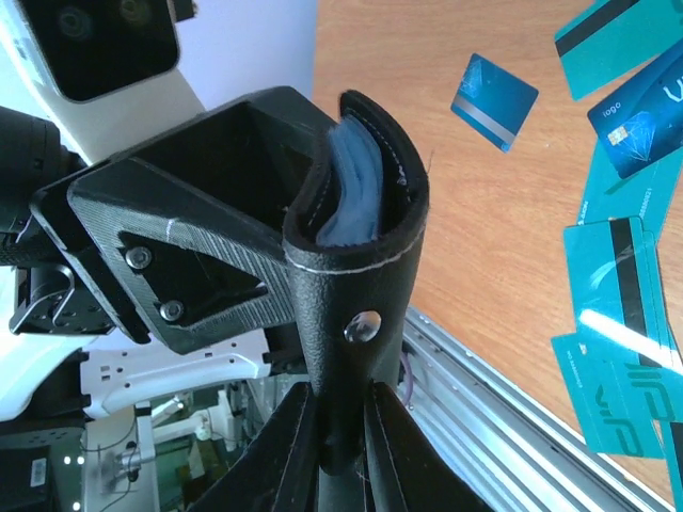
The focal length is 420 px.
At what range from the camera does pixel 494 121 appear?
1.168 feet

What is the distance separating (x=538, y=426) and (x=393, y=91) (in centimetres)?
37.2

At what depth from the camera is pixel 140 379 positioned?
0.439 m

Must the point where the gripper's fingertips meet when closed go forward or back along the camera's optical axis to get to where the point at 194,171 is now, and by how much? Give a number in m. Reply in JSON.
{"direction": "forward", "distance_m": 0.048}

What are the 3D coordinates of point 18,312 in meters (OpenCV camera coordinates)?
(-0.202, 0.037, 0.263)

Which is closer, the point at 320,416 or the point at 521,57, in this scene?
the point at 320,416

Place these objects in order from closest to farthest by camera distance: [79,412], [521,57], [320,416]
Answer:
[320,416], [521,57], [79,412]

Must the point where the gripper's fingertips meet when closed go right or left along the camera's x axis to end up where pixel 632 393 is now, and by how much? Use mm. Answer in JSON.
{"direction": "right", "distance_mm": 194}

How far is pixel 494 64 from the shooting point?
350mm

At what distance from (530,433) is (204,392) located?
1.310 m

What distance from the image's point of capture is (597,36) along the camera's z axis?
27.3 centimetres

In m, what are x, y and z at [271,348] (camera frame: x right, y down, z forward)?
(-0.078, 0.112, 0.493)

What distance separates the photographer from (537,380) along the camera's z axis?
342 mm

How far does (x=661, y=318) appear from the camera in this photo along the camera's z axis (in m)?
0.256

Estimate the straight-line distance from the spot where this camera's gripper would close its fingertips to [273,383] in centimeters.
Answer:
98.1

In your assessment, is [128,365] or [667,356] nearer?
[667,356]

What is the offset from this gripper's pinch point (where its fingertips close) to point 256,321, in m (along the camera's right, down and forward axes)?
(-0.023, -0.015, 0.020)

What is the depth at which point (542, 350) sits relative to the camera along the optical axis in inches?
13.19

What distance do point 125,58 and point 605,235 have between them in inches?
11.52

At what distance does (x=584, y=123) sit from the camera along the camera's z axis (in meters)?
0.287

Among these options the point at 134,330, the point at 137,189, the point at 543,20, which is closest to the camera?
the point at 137,189

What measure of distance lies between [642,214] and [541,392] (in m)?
0.161

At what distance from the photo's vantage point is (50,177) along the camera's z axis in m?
0.181

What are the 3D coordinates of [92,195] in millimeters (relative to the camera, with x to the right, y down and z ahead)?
(-67, -15, 112)

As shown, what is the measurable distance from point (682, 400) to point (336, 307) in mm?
287

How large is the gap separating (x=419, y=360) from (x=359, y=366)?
1.416 ft
